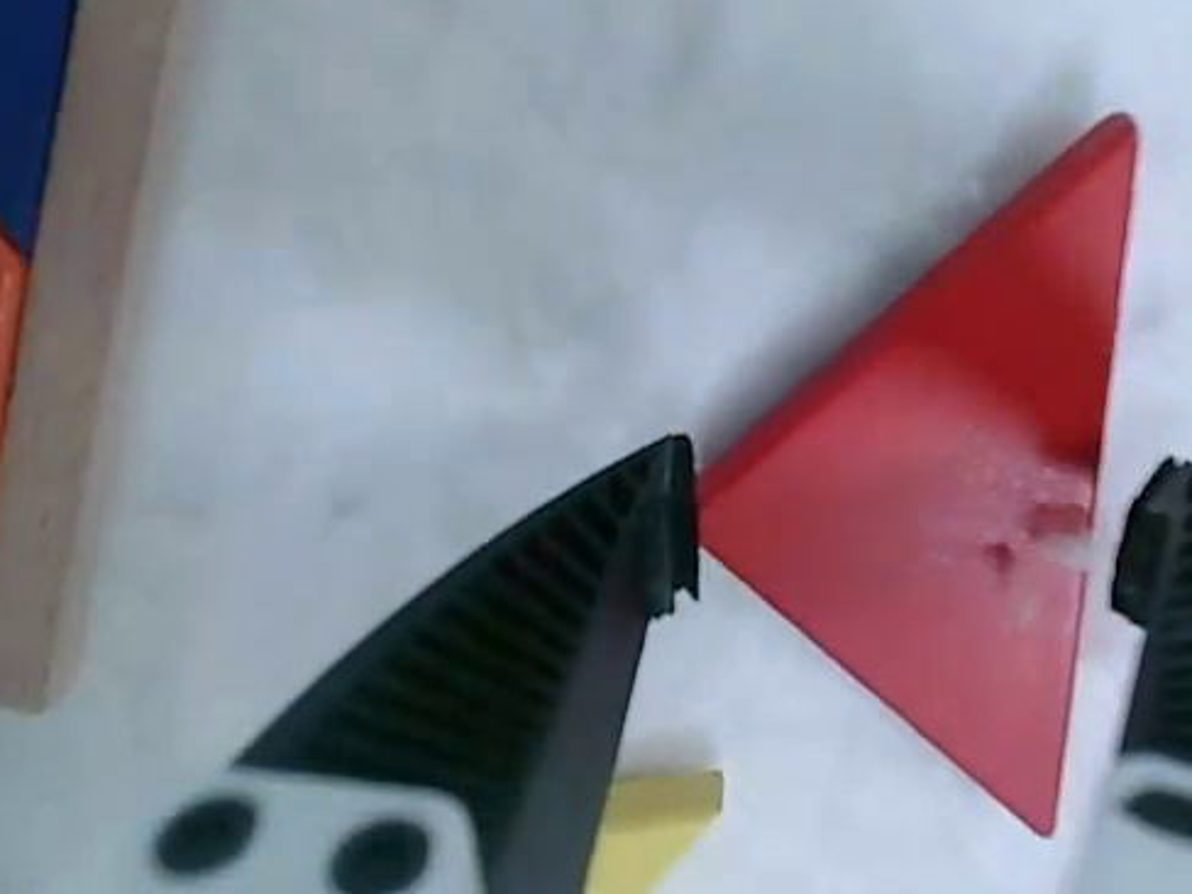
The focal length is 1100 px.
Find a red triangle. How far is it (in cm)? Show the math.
Pixel: (887, 497)
Endpoints: (749, 434), (1096, 476)
Apparent span = sqrt((1096 - 749)^2 + (476 - 434)^2) = 350 px
True span ≈ 3.9 cm
Distance from the camera = focal length * true span / apparent span = 1100 * 3.9 / 350 = 12.3 cm
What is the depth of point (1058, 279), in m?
0.115
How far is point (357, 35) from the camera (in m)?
0.115
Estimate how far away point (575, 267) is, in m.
0.123
